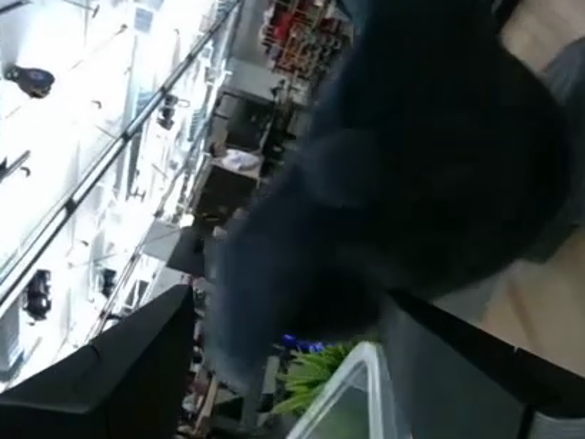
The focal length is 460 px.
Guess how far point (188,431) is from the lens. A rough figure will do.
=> Close to 3.6m.
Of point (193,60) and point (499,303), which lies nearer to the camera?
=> Point (499,303), I think.
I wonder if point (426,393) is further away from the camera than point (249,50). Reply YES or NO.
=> NO.
